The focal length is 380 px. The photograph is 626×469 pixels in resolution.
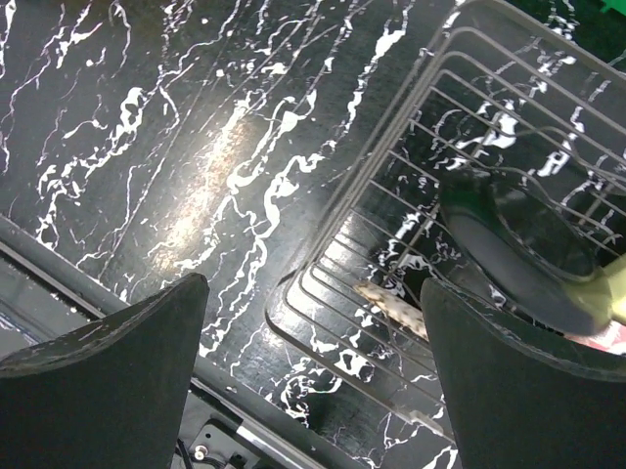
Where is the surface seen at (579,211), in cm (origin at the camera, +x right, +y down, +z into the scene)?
(22.7, -2.4, 32.8)

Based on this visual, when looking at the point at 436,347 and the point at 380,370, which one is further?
the point at 380,370

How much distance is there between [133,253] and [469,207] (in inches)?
13.05

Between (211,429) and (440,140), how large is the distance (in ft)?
1.230

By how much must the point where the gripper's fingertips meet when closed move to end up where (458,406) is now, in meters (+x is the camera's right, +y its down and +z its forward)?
(0.044, 0.031, -0.036)

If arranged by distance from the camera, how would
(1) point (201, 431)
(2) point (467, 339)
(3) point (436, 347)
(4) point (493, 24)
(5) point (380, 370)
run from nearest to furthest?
(2) point (467, 339) < (3) point (436, 347) < (4) point (493, 24) < (5) point (380, 370) < (1) point (201, 431)

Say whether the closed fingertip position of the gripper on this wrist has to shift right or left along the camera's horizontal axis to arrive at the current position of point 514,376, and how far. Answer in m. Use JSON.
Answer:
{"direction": "right", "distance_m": 0.044}

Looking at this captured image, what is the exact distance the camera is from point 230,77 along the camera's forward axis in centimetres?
35.7

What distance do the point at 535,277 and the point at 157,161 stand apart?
0.343m

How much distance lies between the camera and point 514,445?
81 mm

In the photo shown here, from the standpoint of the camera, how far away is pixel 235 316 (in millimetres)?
394

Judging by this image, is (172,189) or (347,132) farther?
(172,189)

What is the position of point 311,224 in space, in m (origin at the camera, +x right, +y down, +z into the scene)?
(-0.005, -0.014, 0.367)

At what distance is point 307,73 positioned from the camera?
346 millimetres

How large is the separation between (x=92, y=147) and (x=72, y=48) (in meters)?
0.097

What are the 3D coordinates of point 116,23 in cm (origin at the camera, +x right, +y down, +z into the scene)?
(-19.3, -20.7, 36.5)

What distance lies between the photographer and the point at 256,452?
40.9 centimetres

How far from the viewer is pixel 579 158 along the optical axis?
0.323 m

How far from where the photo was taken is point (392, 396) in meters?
0.382

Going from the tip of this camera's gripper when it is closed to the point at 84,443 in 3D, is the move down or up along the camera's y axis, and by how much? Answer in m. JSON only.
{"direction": "down", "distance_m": 0.020}

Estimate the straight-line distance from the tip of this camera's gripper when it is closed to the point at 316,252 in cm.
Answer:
22.2

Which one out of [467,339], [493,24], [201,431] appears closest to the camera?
[467,339]

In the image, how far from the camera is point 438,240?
35.1 cm

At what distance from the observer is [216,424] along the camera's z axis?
1.348 feet

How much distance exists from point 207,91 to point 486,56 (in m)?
0.251

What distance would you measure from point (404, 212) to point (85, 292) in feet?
1.153

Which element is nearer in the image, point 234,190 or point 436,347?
point 436,347
